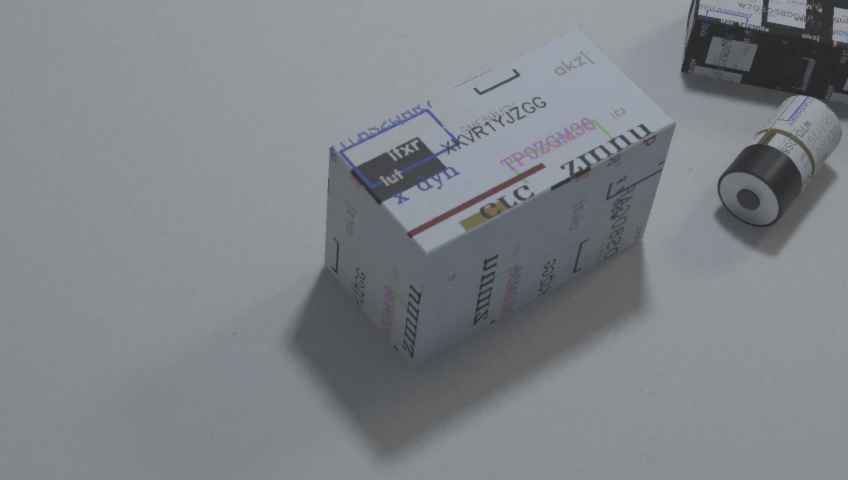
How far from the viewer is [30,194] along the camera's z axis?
0.724 metres

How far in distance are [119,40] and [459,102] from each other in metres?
0.206

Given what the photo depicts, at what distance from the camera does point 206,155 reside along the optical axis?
747 mm

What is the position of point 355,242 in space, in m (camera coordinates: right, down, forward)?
(-0.029, 0.001, 0.672)

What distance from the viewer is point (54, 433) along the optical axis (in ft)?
2.125

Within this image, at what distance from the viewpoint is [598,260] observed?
2.367 feet

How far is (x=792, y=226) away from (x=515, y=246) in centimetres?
15.9

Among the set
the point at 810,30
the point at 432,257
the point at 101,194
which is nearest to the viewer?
the point at 432,257

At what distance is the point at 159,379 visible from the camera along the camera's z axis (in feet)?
2.191

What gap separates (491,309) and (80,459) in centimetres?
18.2

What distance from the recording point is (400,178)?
64.2 centimetres

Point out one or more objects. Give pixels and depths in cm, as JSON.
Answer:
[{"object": "battery", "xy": [779, 161], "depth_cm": 72.8}]

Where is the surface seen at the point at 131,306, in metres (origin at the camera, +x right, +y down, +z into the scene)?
(-0.126, 0.029, 0.690)

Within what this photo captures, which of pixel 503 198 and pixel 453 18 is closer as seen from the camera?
pixel 503 198

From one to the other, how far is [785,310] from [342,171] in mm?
213

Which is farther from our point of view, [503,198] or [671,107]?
[671,107]

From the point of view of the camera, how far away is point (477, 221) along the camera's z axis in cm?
63.1

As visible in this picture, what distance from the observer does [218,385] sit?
66.8 cm
